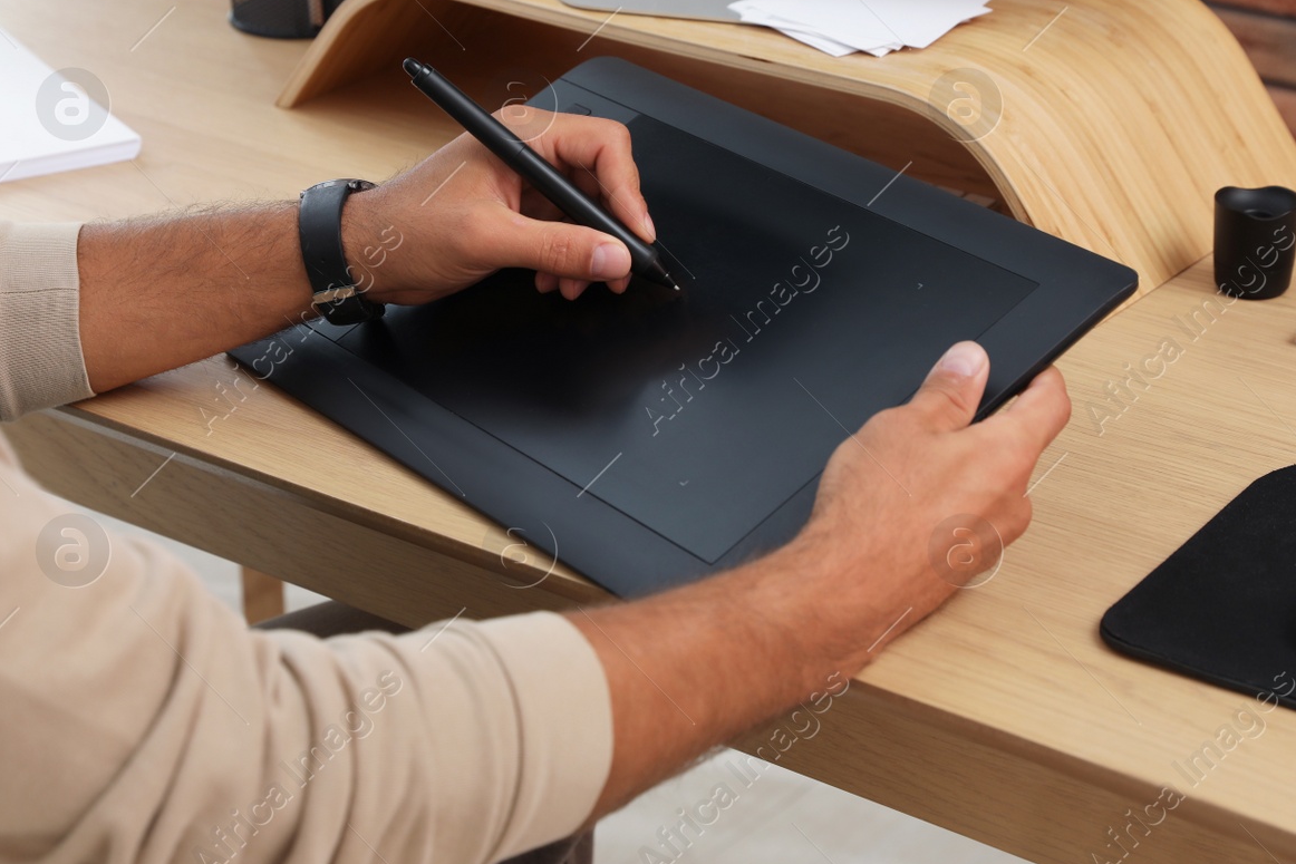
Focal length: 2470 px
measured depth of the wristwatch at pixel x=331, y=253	43.1 inches
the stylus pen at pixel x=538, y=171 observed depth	42.6 inches
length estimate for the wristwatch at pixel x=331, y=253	2.5 inches
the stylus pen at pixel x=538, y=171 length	6.1 inches
